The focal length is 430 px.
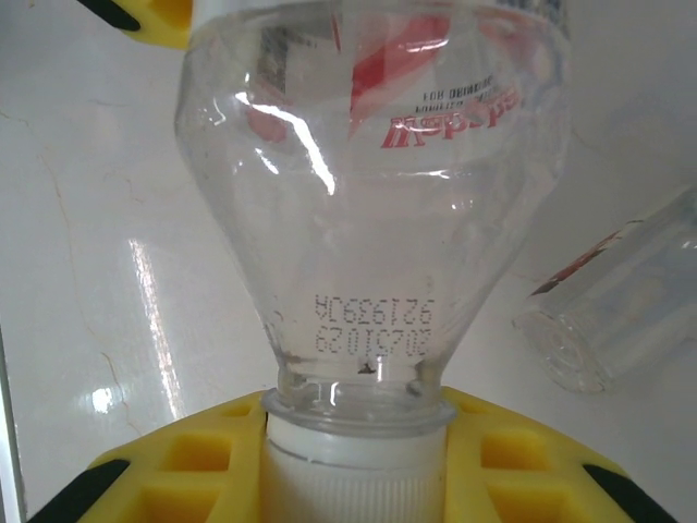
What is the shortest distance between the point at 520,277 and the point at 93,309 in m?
0.284

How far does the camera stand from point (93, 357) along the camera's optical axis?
0.907 ft

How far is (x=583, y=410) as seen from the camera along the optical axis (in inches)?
10.34

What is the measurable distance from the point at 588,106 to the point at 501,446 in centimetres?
31.3

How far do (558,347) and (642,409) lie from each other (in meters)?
0.090

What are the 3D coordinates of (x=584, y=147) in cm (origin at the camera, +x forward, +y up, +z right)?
(30.0, 8.0, 16.8)

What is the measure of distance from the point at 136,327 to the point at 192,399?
6.1 cm

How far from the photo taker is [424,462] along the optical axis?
64 millimetres

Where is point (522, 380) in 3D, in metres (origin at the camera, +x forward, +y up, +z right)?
(0.267, -0.075, 0.110)

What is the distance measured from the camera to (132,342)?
0.912 feet

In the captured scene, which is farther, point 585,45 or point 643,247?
point 585,45

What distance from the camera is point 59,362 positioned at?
27.7 cm

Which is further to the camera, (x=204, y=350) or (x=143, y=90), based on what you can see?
(x=143, y=90)

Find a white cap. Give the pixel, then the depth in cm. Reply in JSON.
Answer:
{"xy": [354, 474], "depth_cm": 4.4}

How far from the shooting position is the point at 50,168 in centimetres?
30.8

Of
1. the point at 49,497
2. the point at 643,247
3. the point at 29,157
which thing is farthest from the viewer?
the point at 29,157

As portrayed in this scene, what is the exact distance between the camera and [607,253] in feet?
0.723

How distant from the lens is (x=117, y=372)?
0.899 feet
